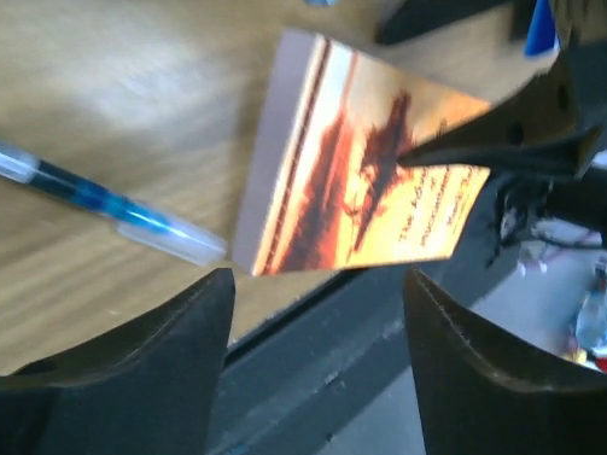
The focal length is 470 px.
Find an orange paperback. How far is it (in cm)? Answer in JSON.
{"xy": [330, 200], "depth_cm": 22.6}
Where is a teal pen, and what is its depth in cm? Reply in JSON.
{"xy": [143, 223], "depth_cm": 17.6}
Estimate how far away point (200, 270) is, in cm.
21.1
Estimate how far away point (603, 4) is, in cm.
12.4
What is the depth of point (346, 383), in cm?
33.2
